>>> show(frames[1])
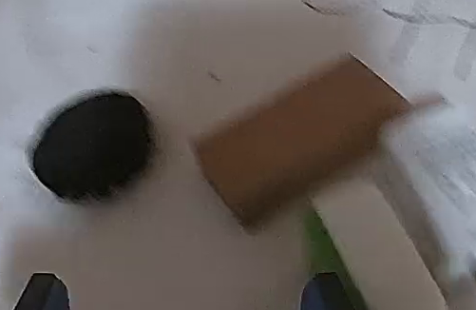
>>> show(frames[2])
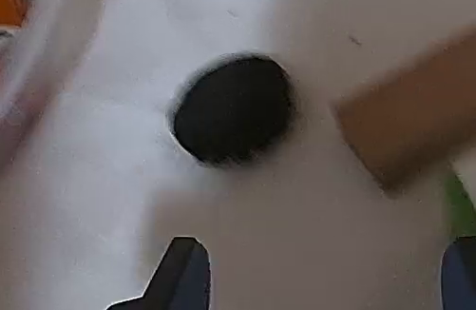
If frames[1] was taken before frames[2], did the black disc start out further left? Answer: yes
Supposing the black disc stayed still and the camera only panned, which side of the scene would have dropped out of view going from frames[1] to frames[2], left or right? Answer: right
